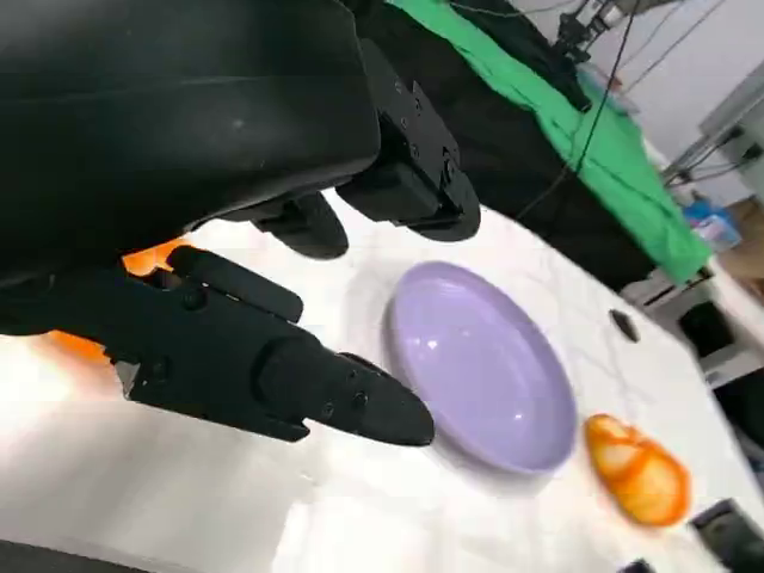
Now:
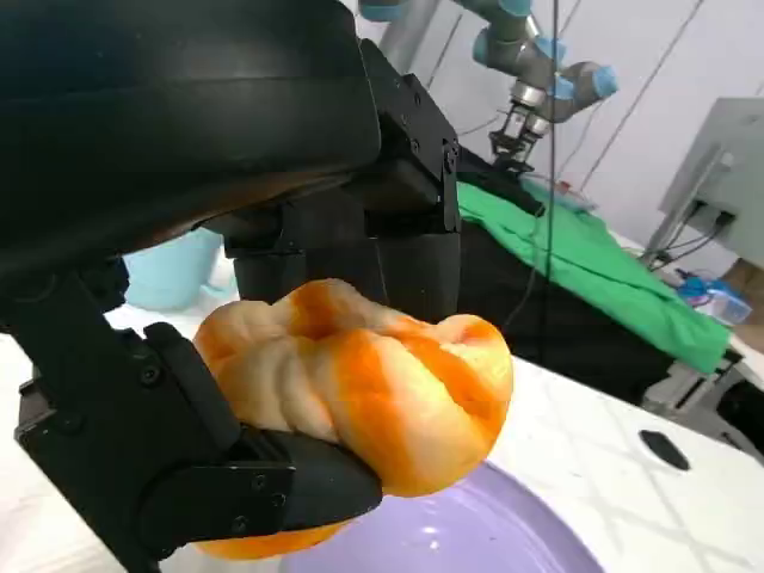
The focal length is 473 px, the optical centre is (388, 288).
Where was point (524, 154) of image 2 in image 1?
[587, 43]
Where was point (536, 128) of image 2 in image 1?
[608, 17]
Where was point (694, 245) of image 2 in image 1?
[717, 170]
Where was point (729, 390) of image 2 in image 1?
[695, 308]
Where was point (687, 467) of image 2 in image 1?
[637, 340]
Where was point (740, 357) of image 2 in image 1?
[711, 275]
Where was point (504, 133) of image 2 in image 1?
[576, 17]
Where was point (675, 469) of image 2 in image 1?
[628, 339]
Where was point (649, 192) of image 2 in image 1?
[696, 107]
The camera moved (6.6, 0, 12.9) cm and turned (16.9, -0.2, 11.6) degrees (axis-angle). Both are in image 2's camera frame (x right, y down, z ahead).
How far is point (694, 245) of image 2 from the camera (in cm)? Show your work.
Match in image 1: (717, 170)
Lens distortion: small
With the camera's turn undone = (717, 170) rotated by (-16.9, 0.2, -11.6) degrees = (688, 250)
Disparity in x = 688 - 694 = -6 px, too small to triangulate
Depth by eye ≈ 137.1 cm
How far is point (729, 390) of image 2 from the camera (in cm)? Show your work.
Match in image 1: (695, 308)
Lens distortion: small
With the camera's turn undone = (695, 308) rotated by (-16.9, 0.2, -11.6) degrees = (721, 386)
Disparity in x = 721 - 729 = -8 px, too small to triangulate
Depth by eye ≈ 148.6 cm
